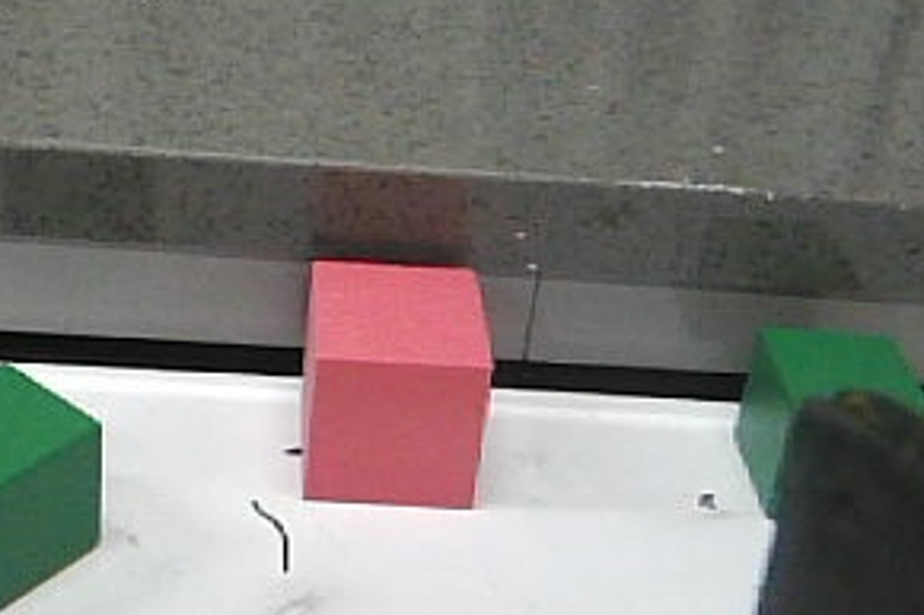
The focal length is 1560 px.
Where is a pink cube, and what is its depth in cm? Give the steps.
Location: (396, 396)
Opposite edges: (391, 500), (402, 268)
Size in pixels = √((402 - 391)² + (500 - 268)²) = 232 px
Actual size ≈ 8.0 cm
Distance from the camera = focal length × actual size / size in pixels = 1560 × 8.0 / 232 = 53.8 cm
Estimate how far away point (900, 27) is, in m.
0.712
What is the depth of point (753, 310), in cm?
58.8
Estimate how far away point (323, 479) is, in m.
0.534
